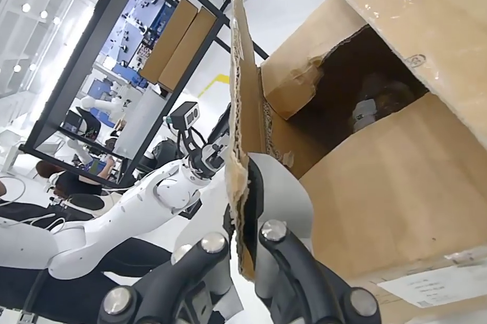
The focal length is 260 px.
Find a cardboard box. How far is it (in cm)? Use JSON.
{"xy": [203, 21], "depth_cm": 83.7}
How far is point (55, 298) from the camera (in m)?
0.73
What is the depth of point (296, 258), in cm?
7.6
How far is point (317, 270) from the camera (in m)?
0.07
